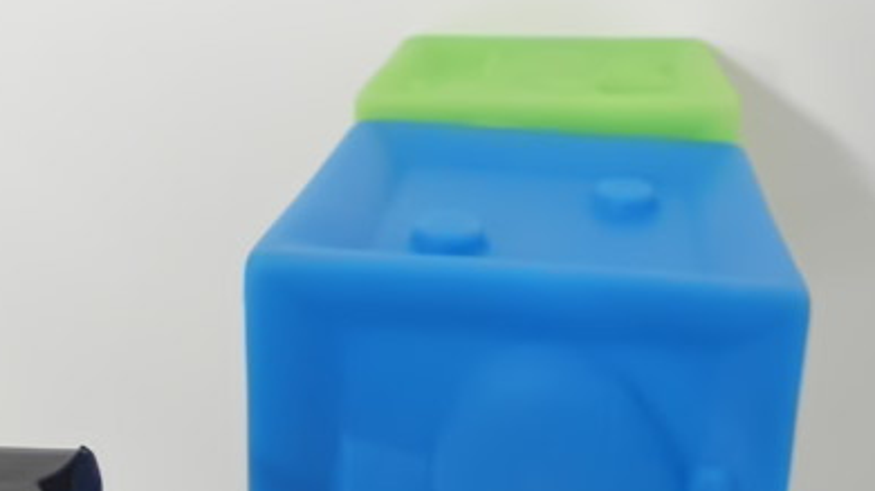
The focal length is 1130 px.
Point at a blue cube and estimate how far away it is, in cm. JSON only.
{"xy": [526, 339], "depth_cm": 11.0}
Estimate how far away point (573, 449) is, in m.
0.113
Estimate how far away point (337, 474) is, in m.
0.113
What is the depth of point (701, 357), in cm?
11.0
